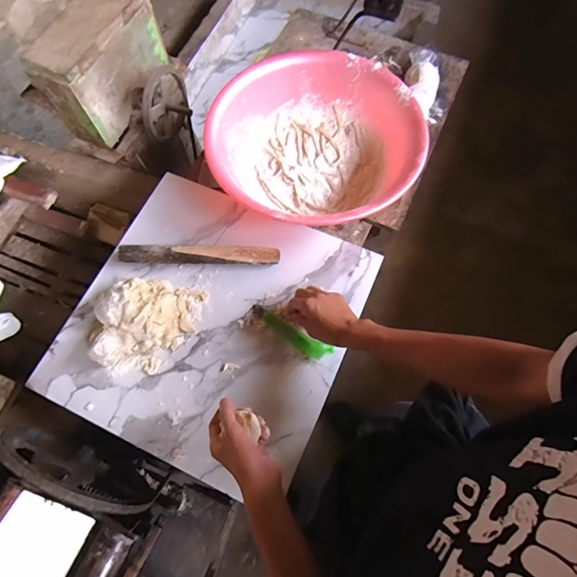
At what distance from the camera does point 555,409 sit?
1.088 feet

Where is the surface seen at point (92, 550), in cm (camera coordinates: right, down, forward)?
(-29.0, 38.8, 55.3)

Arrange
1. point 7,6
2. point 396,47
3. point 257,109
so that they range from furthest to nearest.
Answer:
point 7,6, point 396,47, point 257,109

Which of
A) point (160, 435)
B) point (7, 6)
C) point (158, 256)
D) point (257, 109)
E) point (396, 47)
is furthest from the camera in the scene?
point (7, 6)

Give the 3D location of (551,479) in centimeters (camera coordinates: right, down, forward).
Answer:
(18.9, 13.7, 26.7)

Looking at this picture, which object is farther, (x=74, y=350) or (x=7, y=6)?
(x=7, y=6)

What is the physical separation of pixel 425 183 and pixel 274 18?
1.509m

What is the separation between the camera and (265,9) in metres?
2.257

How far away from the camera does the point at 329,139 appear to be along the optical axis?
0.839 meters

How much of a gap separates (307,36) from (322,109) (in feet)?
0.855

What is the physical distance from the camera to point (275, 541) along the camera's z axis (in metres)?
0.396

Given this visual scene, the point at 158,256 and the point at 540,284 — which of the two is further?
the point at 540,284

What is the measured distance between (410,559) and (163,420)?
1.453ft

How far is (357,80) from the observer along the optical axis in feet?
2.596

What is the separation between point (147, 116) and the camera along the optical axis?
100.9 cm

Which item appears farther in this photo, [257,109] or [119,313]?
[257,109]

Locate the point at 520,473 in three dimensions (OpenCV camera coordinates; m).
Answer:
(0.184, 0.146, 0.296)

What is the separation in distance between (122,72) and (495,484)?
3.823 ft

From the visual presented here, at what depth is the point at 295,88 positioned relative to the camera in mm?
828

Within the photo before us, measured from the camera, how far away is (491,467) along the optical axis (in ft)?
1.061

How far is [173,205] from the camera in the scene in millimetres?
778

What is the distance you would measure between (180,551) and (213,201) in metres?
0.710

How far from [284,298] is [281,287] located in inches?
1.08
